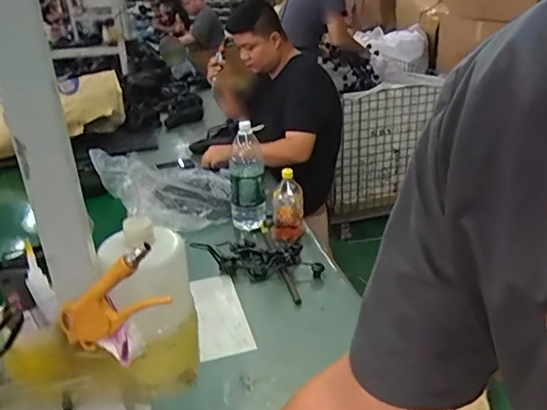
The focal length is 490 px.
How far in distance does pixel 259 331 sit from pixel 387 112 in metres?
1.707

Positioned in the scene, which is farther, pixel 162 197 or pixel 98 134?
pixel 98 134

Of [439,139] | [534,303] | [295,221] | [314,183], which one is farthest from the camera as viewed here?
[314,183]

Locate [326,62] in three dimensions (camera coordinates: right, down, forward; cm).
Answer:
(28.9, -78.0, 270.7)

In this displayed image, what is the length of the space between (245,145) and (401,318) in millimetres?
1100

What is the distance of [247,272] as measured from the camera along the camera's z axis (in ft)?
4.111

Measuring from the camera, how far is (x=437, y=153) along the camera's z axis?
29.5 cm

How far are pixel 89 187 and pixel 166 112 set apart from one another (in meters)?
0.983

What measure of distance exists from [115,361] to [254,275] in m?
0.719

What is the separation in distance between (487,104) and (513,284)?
0.097 metres

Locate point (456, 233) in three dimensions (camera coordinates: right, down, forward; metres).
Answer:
(0.107, 0.017, 0.286)

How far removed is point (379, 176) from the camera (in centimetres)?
262.1

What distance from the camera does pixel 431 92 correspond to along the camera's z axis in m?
2.501

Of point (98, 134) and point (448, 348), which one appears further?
point (98, 134)

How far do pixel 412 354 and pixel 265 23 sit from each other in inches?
66.86

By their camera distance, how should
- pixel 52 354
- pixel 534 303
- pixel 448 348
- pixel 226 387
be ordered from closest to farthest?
1. pixel 534 303
2. pixel 448 348
3. pixel 52 354
4. pixel 226 387

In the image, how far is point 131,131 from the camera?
2.349 metres

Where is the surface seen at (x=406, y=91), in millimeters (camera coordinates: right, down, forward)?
(659, -563, 2435)

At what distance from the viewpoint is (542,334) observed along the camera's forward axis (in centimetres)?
25.2

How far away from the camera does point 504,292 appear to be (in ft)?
0.872

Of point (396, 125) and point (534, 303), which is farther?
point (396, 125)

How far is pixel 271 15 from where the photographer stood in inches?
75.15

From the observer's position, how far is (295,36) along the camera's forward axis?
2.239m
